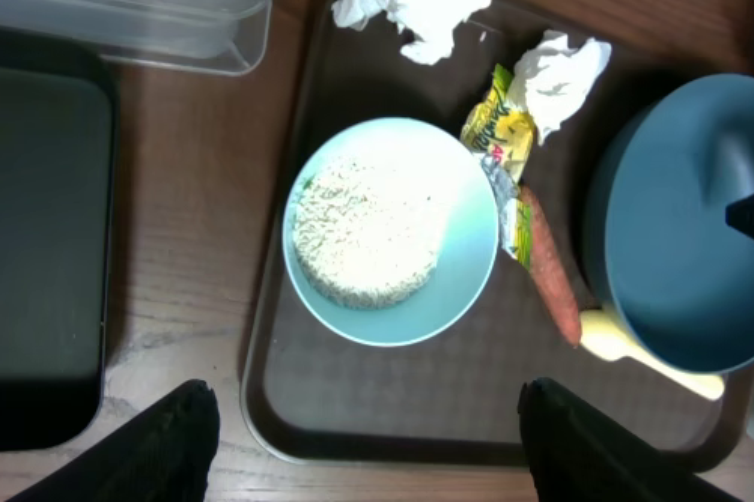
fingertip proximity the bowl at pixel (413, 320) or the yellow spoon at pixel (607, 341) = bowl
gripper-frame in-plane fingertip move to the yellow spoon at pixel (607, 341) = 0.174 m to the right, then 0.150 m down
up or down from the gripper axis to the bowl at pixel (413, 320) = down
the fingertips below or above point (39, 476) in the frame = above
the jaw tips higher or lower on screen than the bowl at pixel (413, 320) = lower
